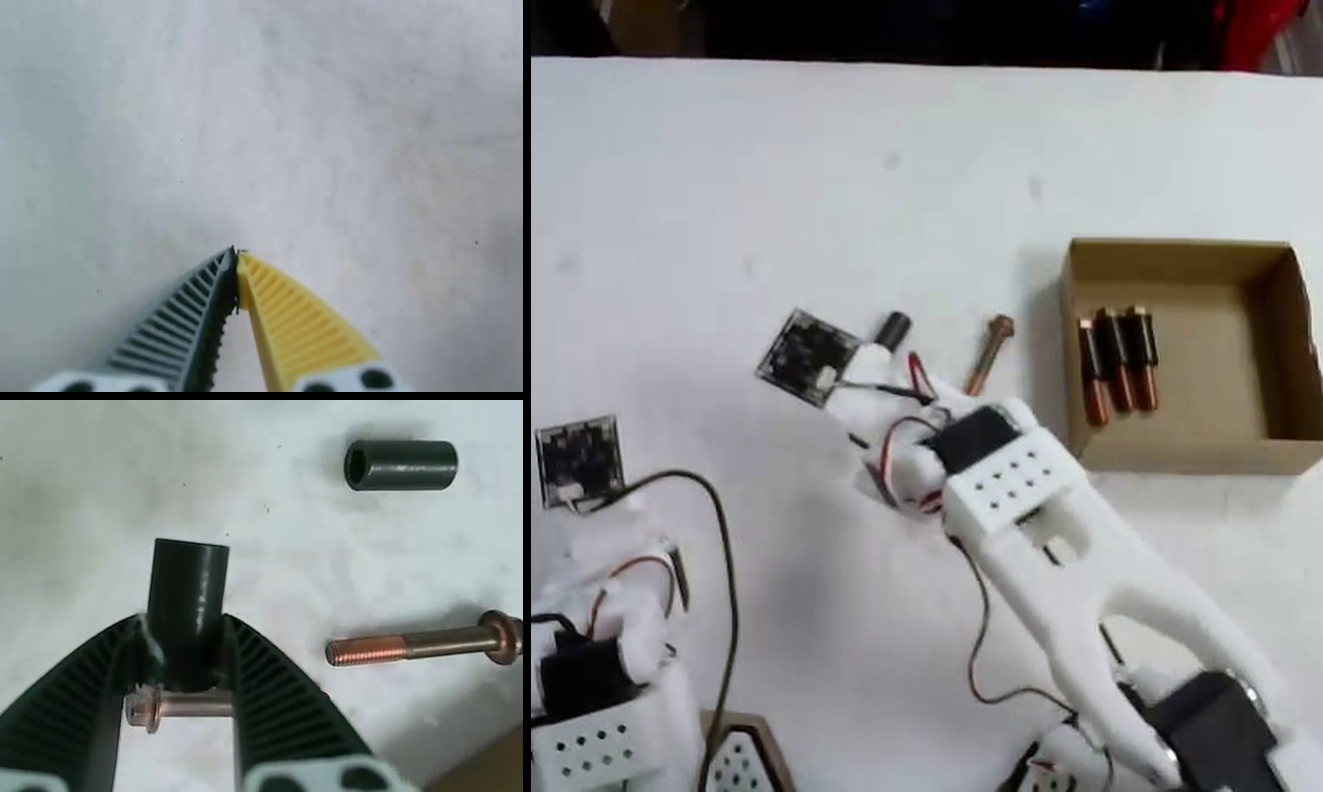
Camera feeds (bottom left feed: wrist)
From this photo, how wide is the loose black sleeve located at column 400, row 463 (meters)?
~0.016m

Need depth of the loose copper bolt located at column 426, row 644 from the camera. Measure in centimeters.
~17.5cm

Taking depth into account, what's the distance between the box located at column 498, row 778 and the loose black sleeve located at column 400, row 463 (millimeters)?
~120mm

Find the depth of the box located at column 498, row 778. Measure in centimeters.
~17.8cm

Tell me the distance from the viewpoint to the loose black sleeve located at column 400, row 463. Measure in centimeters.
~16.5cm

